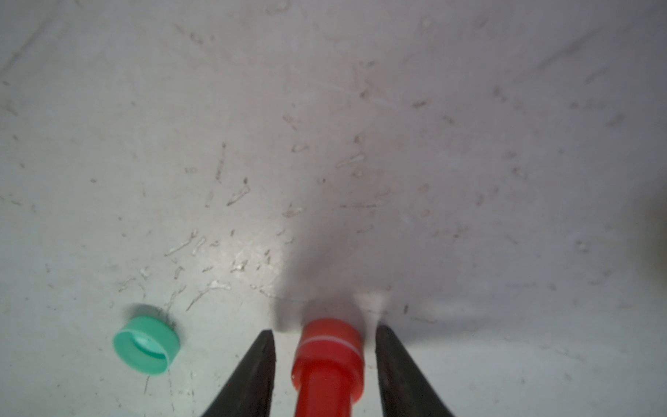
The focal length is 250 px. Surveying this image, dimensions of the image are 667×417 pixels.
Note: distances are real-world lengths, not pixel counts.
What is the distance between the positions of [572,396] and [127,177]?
7.02 inches

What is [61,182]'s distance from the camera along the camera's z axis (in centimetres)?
8.5

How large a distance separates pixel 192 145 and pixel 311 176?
3.8 cm

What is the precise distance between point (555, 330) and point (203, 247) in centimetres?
12.5

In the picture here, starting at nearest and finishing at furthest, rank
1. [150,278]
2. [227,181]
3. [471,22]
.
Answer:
[471,22]
[227,181]
[150,278]

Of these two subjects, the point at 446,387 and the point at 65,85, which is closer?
the point at 65,85

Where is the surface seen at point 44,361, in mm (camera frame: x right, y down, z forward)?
(-160, 79, 132)

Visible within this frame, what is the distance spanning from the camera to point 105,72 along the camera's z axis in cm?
6.8

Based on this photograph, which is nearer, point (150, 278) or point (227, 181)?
point (227, 181)

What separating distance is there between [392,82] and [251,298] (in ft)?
0.28

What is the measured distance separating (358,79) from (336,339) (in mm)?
79

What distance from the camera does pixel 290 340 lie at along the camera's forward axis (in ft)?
0.34

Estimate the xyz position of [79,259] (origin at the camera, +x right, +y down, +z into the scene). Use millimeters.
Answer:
(-106, 20, 99)

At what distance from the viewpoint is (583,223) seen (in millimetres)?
72

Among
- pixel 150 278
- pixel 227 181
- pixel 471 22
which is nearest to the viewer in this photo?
pixel 471 22

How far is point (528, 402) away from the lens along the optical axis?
102 millimetres

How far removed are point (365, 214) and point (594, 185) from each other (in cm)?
6.0

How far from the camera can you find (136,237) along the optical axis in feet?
0.30

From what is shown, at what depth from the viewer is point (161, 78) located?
0.221 ft

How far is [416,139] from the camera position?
0.222 feet

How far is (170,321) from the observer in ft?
0.35

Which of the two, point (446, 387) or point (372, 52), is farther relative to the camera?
point (446, 387)

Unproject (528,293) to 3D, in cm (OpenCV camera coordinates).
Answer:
(6.3, 2.5, 8.3)
